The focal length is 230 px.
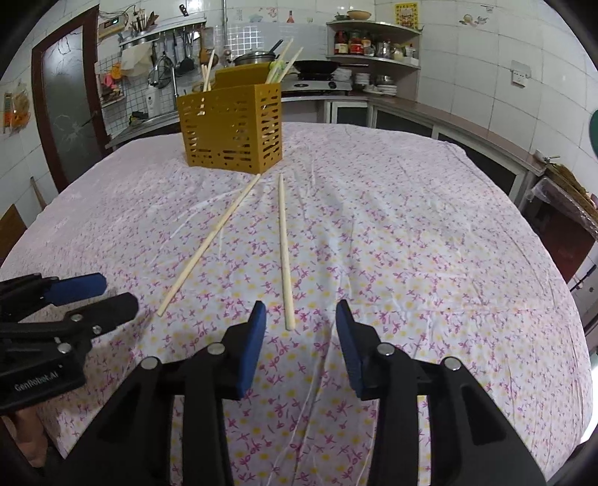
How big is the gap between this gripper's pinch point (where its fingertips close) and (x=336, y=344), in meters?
0.034

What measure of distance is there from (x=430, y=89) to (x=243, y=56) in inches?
53.04

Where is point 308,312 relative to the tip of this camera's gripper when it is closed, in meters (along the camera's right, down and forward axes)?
(0.005, 0.009, 0.023)

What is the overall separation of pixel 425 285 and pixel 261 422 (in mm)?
153

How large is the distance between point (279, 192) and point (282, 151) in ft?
0.480

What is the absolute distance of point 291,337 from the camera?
0.139m

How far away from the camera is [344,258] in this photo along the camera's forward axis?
18.9 cm

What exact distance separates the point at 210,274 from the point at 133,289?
0.254 feet

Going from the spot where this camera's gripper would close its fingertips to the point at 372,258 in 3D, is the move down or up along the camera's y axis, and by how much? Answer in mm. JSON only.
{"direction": "up", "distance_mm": 26}

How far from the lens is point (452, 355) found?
119mm

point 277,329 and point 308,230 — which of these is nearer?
point 277,329

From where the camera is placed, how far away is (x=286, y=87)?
1.041 metres

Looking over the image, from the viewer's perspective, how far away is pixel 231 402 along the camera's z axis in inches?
4.19

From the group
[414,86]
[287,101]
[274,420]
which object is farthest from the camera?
[414,86]

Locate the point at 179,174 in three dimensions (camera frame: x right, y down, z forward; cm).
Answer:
(-19.2, -11.4, 32.1)

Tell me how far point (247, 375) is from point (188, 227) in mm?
196

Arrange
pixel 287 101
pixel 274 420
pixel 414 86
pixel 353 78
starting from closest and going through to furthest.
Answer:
pixel 274 420
pixel 287 101
pixel 414 86
pixel 353 78

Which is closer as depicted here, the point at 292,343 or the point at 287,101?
the point at 292,343

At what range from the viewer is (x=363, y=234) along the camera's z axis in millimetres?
211

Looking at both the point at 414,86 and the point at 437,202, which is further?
the point at 414,86

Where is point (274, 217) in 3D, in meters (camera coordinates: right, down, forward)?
(-0.026, -0.028, 0.234)

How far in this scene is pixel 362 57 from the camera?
1.235 m

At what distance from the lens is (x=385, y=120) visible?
3.956 ft

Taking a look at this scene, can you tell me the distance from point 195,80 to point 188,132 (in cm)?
133.1

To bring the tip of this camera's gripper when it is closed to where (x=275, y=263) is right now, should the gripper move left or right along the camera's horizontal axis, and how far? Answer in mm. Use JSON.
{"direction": "left", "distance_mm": 21}

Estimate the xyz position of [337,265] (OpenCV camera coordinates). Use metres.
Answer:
(0.030, 0.016, 0.183)

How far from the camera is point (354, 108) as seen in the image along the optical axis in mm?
1226
